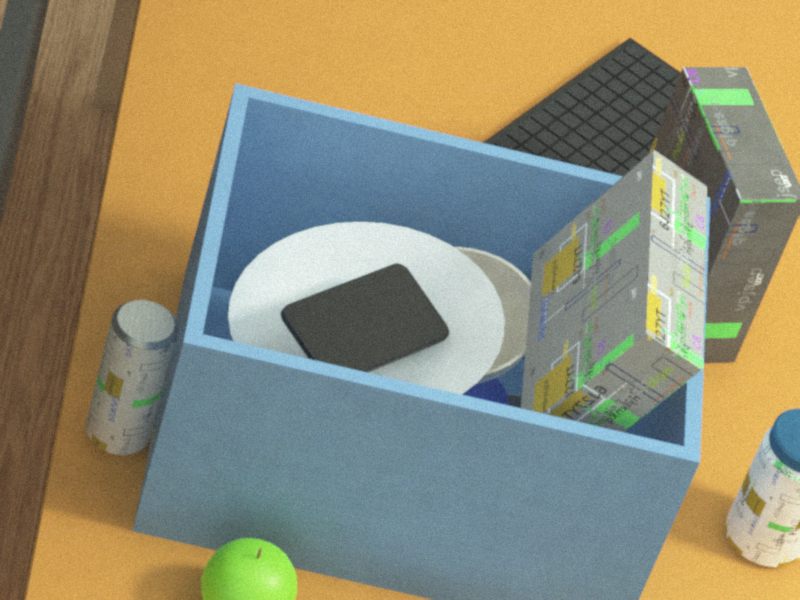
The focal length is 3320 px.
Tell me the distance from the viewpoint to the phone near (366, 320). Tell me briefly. Looks like 259 cm.
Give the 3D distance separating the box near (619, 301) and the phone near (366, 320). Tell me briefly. Approximately 20 cm.
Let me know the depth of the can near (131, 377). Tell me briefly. Depth: 261 cm.
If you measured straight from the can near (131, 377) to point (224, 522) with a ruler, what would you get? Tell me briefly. About 14 cm.
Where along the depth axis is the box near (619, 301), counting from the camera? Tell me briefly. Roughly 254 cm.
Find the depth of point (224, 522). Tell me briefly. Roughly 261 cm.
